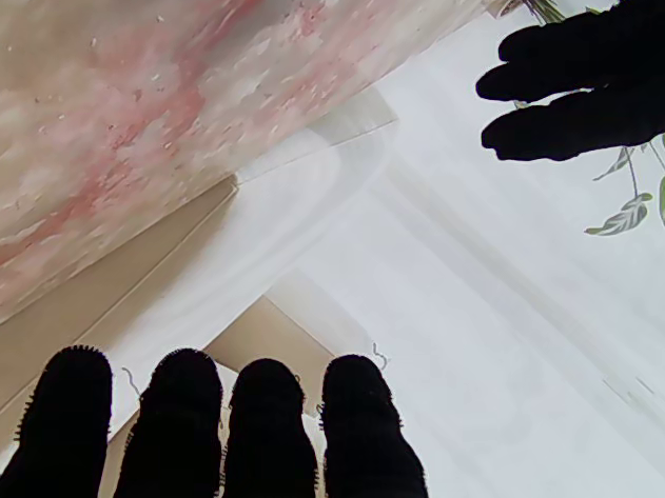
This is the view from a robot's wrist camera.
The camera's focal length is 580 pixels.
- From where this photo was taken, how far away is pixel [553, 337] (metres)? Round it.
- 0.73 m.
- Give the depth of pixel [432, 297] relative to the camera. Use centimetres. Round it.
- 68 cm.
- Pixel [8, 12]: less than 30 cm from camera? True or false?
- True.
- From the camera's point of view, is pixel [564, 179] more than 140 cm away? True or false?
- False.
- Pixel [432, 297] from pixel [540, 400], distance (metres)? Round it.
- 0.17 m.
